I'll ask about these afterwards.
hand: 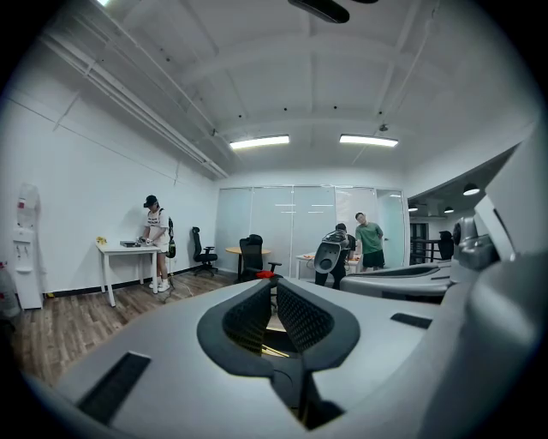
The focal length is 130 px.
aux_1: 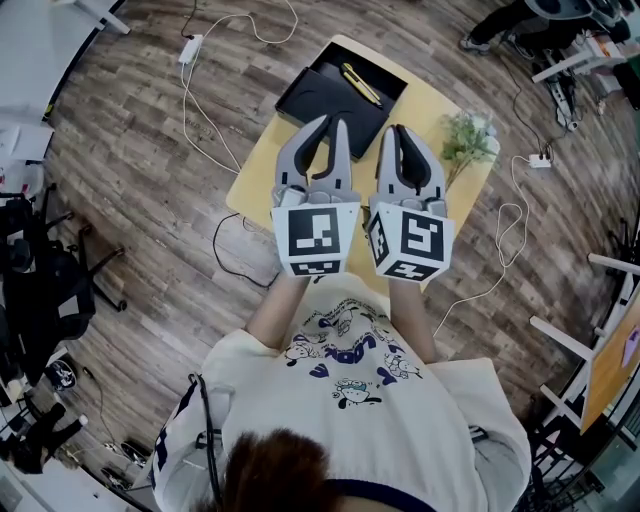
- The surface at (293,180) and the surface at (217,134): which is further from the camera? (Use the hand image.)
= surface at (293,180)
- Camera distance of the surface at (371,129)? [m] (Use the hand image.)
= 2.36
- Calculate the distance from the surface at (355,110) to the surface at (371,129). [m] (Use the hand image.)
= 0.67
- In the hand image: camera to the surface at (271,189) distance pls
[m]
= 3.38
